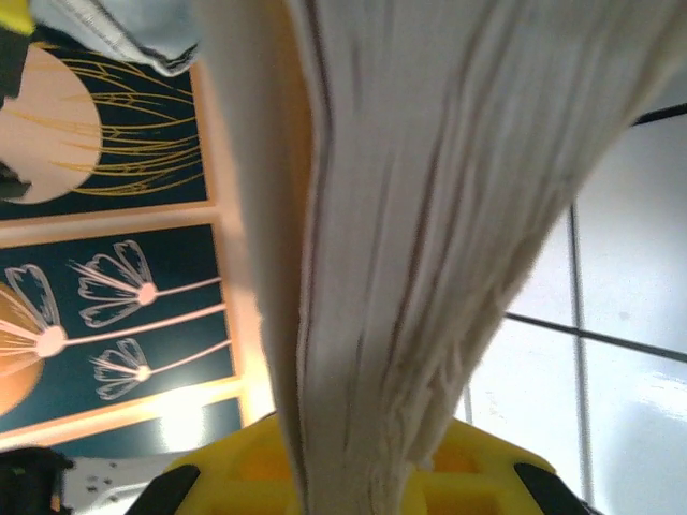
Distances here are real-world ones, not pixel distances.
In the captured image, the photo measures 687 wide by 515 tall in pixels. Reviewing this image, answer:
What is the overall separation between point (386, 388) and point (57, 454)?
0.508 meters

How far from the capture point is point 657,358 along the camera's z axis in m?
0.184

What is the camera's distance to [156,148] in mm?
763

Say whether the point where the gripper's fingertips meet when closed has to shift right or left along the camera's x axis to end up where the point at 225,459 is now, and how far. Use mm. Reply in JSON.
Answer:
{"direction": "left", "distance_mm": 20}

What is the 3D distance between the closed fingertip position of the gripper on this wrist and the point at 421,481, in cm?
3.6

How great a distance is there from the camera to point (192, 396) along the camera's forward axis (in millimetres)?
815

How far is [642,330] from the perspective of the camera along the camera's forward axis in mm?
188

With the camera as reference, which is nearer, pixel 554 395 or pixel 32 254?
pixel 554 395

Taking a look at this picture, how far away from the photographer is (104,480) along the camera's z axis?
42.3 centimetres

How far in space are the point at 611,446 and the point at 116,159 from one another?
80.1cm

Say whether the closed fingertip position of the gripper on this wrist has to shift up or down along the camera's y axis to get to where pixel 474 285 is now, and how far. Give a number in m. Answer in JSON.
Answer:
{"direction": "up", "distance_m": 0.031}

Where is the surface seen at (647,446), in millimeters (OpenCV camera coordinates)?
(141, 85, 194)

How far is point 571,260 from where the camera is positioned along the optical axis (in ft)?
0.712

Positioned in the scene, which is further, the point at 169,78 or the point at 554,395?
the point at 169,78

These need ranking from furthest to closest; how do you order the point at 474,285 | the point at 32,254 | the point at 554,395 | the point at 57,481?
the point at 32,254 → the point at 57,481 → the point at 554,395 → the point at 474,285

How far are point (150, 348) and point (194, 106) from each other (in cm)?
45.4

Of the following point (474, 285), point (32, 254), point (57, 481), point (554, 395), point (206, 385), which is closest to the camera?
point (474, 285)

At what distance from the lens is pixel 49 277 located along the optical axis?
715mm

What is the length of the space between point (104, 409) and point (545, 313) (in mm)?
787

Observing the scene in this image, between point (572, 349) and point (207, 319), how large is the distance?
0.709m

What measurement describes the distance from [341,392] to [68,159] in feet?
2.726

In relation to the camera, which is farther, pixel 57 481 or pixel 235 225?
pixel 235 225

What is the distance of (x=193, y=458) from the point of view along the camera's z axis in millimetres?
66

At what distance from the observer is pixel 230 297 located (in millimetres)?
831

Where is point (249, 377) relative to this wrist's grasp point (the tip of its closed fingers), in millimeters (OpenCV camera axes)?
(-192, 199, 765)

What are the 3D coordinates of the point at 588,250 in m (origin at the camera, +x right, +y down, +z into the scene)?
(0.121, -0.006, 0.207)

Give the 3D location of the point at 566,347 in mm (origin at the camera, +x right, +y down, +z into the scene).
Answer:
(121, 46, 228)
